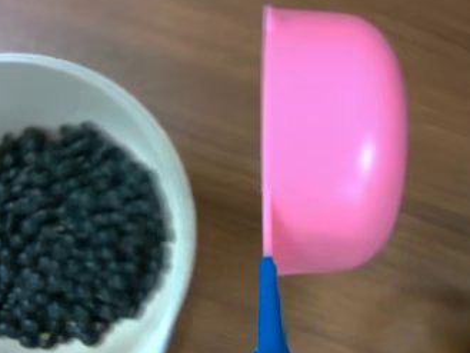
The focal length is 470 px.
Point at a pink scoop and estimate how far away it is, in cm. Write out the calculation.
Location: (333, 90)
Opposite edges: (262, 140), (406, 140)
Size in the image = 406 - 262 = 144 px
Physical size ≈ 3.9 cm
Distance = focal length × physical size / size in the image = 470 × 3.9 / 144 = 12.7 cm
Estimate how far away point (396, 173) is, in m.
0.12
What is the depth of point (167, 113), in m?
0.32
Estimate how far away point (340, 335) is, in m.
0.32
